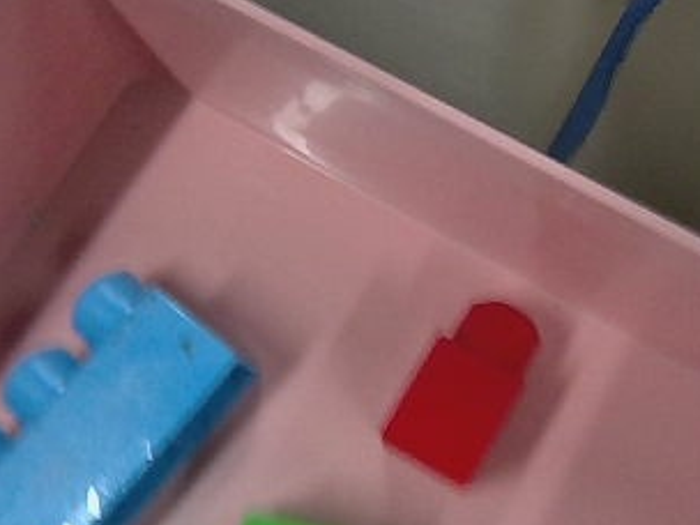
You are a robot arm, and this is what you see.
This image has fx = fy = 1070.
When the wrist drifts right in the image from above the red block @ <459, 401>, is it going away from or toward the blue block @ <116, 422>?
Answer: Away from
Which is horizontally closer to the right edge of the image, the blue block @ <116, 422> or the red block @ <459, 401>?
Answer: The red block
Moving the box @ <84, 113> away from the photo's centre by pulling: which side is the puller on, left or right?
Answer: Left
